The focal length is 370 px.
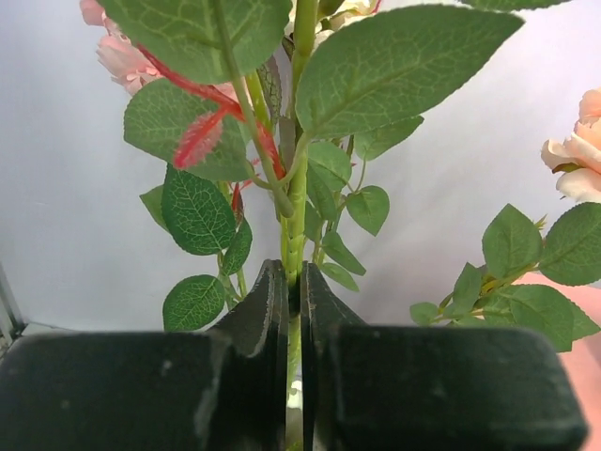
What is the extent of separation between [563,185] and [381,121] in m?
0.138

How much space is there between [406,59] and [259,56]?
0.032 meters

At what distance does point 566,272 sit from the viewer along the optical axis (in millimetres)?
179

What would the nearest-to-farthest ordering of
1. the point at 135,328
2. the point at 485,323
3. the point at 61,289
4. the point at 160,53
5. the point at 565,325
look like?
the point at 160,53 → the point at 565,325 → the point at 485,323 → the point at 61,289 → the point at 135,328

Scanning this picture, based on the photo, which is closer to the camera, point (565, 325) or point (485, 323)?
point (565, 325)

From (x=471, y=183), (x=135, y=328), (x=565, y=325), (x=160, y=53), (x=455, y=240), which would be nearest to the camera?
(x=160, y=53)

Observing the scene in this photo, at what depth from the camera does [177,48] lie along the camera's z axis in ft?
0.246

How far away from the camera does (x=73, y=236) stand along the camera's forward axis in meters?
0.438

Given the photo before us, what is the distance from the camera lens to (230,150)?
103 millimetres

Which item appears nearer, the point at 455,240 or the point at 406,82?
the point at 406,82

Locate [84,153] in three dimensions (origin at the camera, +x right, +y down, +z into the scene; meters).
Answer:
(-0.217, -0.074, 0.367)

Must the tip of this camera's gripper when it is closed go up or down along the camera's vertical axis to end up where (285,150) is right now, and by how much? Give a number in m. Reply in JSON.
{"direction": "up", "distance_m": 0.039}

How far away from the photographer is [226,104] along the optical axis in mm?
92

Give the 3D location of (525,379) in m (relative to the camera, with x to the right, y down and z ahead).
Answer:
(0.019, 0.013, 0.032)

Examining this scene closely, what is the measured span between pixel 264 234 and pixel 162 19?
0.347 meters

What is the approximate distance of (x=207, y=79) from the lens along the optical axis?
0.081m

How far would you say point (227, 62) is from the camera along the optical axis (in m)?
0.079

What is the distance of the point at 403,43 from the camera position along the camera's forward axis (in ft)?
0.256

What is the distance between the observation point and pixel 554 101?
30.6 cm

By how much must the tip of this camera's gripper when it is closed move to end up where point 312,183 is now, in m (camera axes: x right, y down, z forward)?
(0.011, -0.048, 0.099)

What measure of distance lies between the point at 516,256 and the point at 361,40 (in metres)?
0.170

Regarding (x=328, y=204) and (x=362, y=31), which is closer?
(x=362, y=31)

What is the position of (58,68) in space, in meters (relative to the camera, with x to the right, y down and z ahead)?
(-0.210, -0.138, 0.315)

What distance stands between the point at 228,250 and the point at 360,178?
0.610 ft

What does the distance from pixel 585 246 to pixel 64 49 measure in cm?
39.1

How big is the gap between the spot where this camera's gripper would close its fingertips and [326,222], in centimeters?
11.6

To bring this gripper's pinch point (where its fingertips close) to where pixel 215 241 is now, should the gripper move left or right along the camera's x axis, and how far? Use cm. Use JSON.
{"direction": "left", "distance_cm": 4.3}
